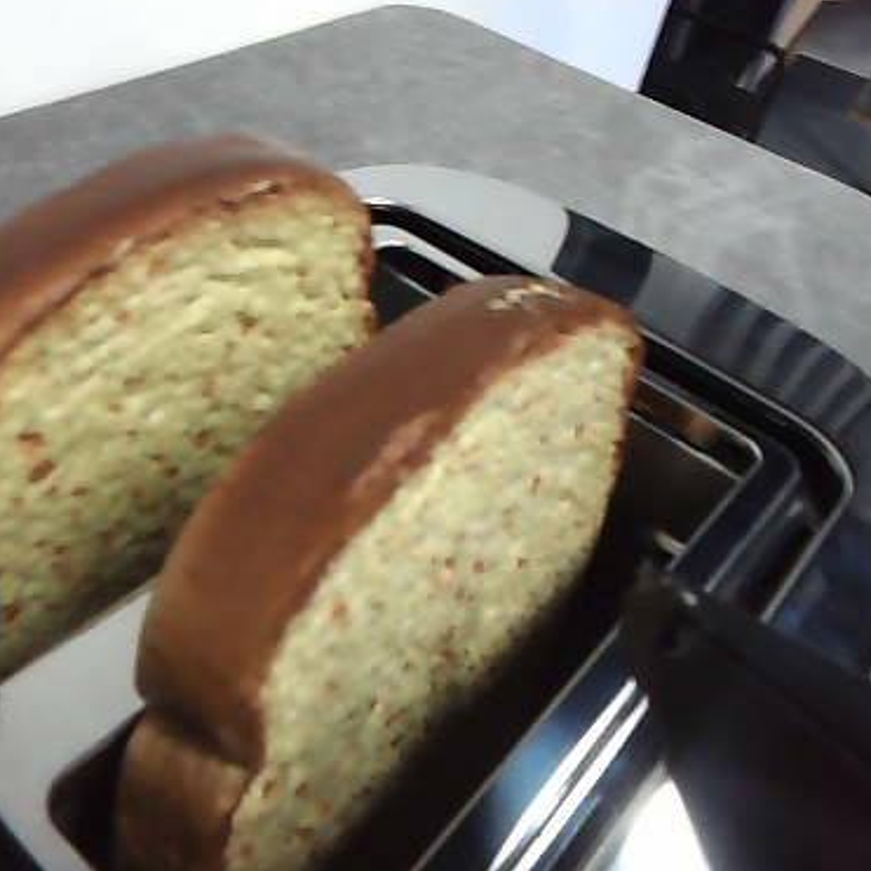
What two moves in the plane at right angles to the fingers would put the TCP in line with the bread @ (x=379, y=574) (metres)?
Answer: 0.008 m to the right; 0.006 m up.
